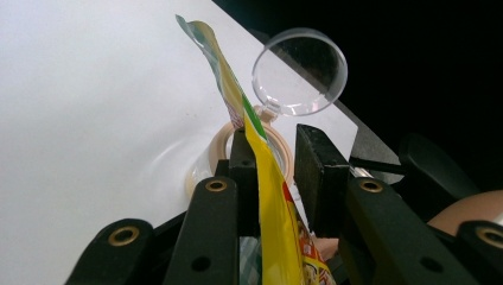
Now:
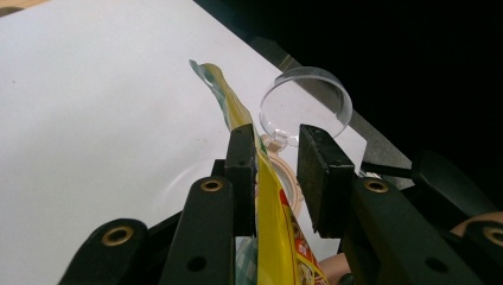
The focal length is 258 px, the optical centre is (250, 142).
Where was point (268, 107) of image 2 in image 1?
[261, 71]
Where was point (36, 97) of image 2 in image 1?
[14, 61]
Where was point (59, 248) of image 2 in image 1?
[38, 216]
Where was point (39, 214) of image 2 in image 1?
[17, 180]
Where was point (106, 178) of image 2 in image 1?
[90, 147]
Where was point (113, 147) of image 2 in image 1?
[98, 117]
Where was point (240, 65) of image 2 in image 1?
[231, 45]
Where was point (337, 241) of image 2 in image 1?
hidden
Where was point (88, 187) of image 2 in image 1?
[71, 155]
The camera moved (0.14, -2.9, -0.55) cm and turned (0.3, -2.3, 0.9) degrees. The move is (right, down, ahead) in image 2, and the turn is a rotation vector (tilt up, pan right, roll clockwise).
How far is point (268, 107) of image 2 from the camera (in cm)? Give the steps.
Same point in image 1: (261, 71)
Lens distortion: small
With the camera's turn undone = (261, 71) rotated by (-0.3, 2.3, -0.9) degrees = (270, 72)
Disparity in y = 72 - 107 = -35 px
Pixels from centre = 72 - 142 = -70 px
Depth = (focal length * move down - pixels from centre * move ahead) / disparity = (258 * (-2.9) - (-70) * (-0.55)) / (-35) = (-748.2 - 38.5) / (-35) = -786.7 / (-35) = 22.5 cm
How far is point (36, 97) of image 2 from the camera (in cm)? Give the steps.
Same point in image 1: (14, 61)
Lens distortion: small
With the camera's turn undone = (14, 61) rotated by (-0.3, 2.3, -0.9) degrees = (32, 69)
Disparity in y = 69 - 97 = -28 px
Pixels from centre = 69 - 142 = -73 px
Depth = (focal length * move down - pixels from centre * move ahead) / disparity = (258 * (-2.9) - (-73) * (-0.55)) / (-28) = (-748.2 - 40.15) / (-28) = -788.35 / (-28) = 28.2 cm
